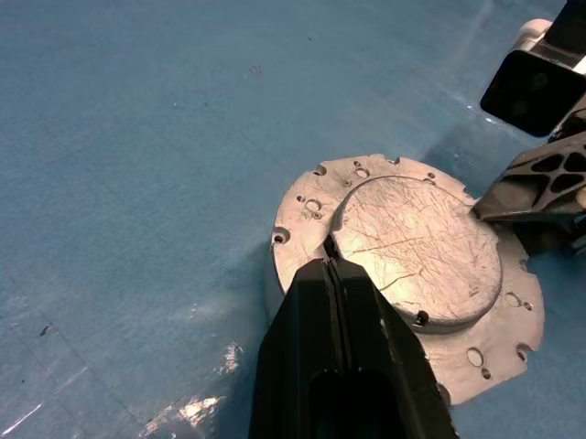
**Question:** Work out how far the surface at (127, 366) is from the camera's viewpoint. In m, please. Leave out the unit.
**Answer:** 0.119

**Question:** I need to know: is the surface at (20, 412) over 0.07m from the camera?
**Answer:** Yes

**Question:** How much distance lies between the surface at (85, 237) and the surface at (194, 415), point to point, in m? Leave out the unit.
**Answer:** 0.080

